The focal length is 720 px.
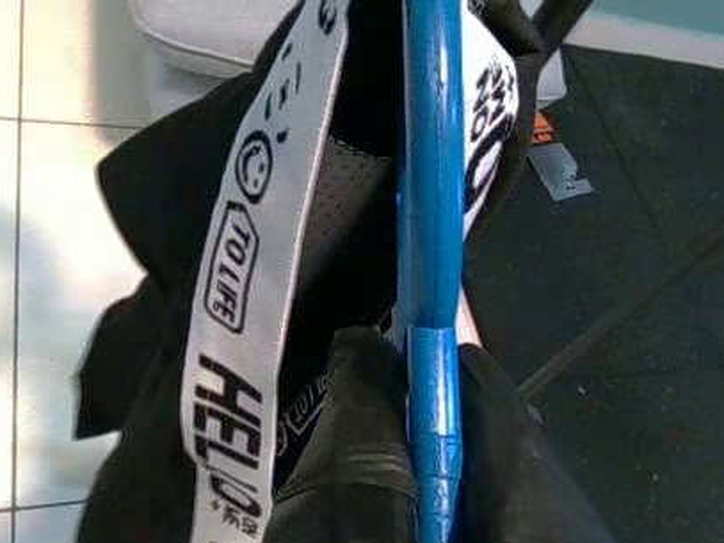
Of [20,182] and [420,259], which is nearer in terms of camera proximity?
[420,259]

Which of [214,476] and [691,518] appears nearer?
[214,476]

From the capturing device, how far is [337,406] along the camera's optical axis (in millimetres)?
78

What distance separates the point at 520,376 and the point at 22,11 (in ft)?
3.086

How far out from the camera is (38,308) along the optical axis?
2.809 feet

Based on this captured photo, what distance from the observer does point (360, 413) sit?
7.6 centimetres

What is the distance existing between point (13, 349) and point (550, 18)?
722mm

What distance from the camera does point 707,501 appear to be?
996 mm

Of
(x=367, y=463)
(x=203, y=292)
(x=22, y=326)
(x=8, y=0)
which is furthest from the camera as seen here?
(x=8, y=0)

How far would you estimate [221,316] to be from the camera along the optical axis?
0.546 ft

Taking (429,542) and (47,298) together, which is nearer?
(429,542)

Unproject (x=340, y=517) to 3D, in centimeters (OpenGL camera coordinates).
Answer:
(-0.2, -2.2, -6.4)

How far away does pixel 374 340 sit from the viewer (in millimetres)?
92

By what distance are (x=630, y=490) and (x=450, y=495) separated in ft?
3.287

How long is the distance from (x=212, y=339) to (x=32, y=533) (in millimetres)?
671

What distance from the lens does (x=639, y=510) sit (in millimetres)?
957

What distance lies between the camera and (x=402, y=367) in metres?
0.084

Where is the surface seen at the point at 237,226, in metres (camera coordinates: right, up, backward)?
(-0.027, 0.010, -0.157)

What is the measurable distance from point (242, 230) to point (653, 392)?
1049mm

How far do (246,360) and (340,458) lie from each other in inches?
3.80

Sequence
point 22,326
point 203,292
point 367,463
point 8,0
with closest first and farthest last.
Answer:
point 367,463 → point 203,292 → point 22,326 → point 8,0

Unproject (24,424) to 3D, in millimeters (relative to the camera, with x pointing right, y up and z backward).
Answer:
(-370, -168, -776)

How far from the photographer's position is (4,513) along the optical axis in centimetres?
72.0
